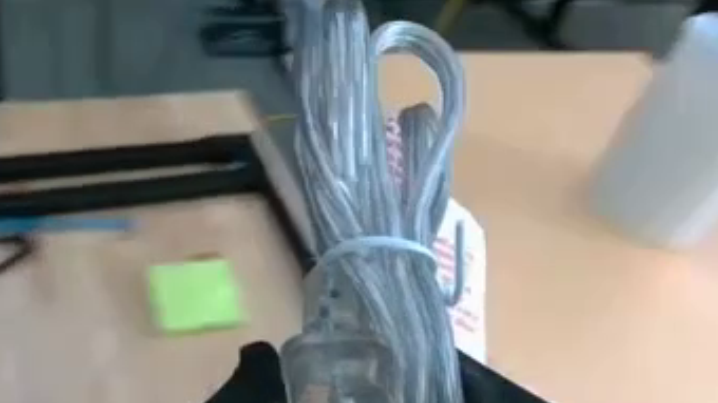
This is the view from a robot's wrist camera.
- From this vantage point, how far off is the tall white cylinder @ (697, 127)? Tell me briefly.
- Depth: 80.1 centimetres.
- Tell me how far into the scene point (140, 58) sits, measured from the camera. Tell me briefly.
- Somewhere near 233.2 centimetres.
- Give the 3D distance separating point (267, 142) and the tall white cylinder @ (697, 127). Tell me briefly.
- Best guess: 48.1 centimetres.
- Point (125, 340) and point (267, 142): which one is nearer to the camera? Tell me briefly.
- Looks like point (125, 340).
